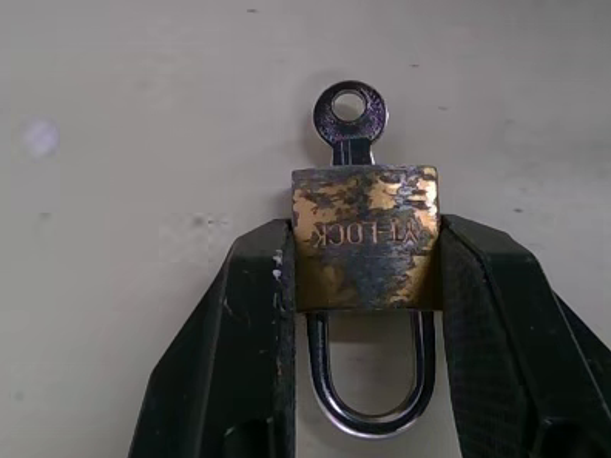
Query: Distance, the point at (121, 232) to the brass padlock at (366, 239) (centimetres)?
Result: 4.5 cm
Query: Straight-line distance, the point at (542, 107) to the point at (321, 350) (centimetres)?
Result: 6.0 cm
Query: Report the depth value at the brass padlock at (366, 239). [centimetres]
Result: 9.8 cm
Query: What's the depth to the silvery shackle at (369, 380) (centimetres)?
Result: 9.9 cm
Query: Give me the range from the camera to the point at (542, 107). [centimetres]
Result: 11.1 cm
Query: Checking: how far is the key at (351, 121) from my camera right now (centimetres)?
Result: 10.8 cm
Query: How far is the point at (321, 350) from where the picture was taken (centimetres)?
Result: 10.2 cm
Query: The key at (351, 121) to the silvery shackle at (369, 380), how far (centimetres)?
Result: 4.5 cm
